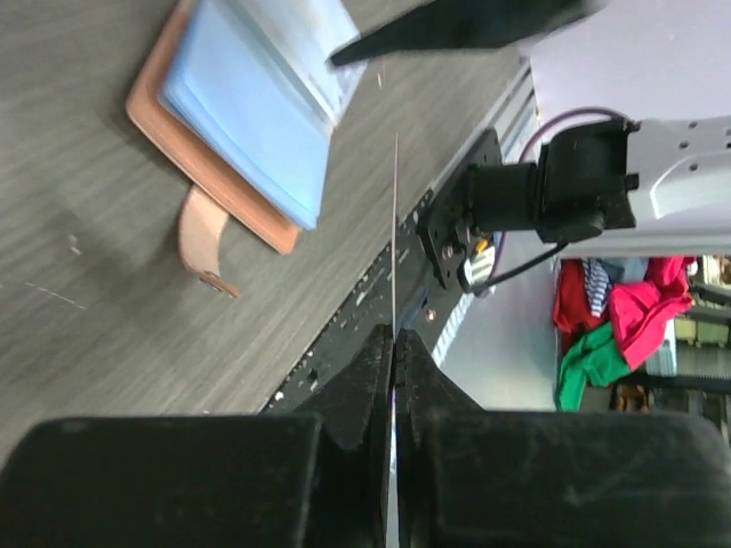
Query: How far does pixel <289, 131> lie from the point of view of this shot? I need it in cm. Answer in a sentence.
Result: In camera coordinates, pixel <289, 131> has a depth of 24.7 centimeters.
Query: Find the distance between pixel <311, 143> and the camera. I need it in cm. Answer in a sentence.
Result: The range from the camera to pixel <311, 143> is 26.2 centimeters.
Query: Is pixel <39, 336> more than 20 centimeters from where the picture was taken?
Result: No
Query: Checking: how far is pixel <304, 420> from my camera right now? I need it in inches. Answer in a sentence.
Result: The range from the camera to pixel <304, 420> is 1.4 inches.
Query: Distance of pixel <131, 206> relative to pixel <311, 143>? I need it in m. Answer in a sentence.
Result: Measured point to point, pixel <311, 143> and pixel <131, 206> are 0.101 meters apart.
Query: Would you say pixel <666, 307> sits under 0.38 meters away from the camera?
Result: No
